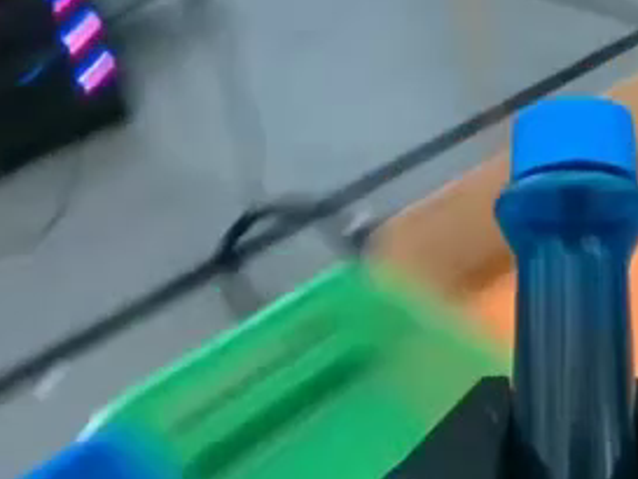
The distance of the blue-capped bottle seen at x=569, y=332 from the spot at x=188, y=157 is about 7.0ft.
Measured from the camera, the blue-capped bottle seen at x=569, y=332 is 0.3ft away.
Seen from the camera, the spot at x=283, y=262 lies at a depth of 5.7ft.
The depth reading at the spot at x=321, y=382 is 1.0ft.
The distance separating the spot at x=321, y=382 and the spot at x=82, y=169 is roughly 6.6ft.
